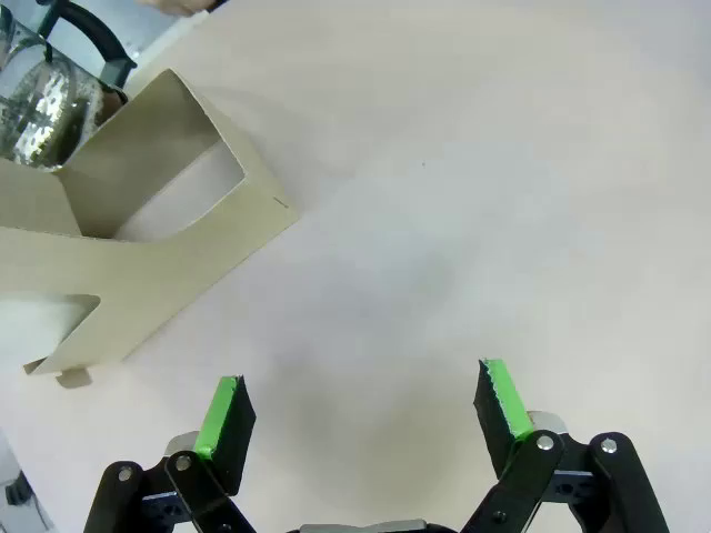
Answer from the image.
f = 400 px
Let me know the depth of the spot at x=418, y=303.
(A) 23.3 cm (B) 16.1 cm
A
Is the camera more than 8 cm away from the spot at x=230, y=198?
(A) Yes (B) No
A
Can you tell me whether the spot at x=243, y=64 or the spot at x=486, y=280 is closer to the camera?
(A) the spot at x=486, y=280 (B) the spot at x=243, y=64
A
What's the z-distance of the spot at x=620, y=439 from the camera?
(A) 3.9 cm (B) 8.2 cm
B
How far is the spot at x=367, y=92 from where the picture was taken?
(A) 24.7 cm (B) 11.8 cm
A
Could you estimate how far the spot at x=420, y=309 is from the camera?
(A) 14.0 cm (B) 23.3 cm (C) 8.4 cm
B
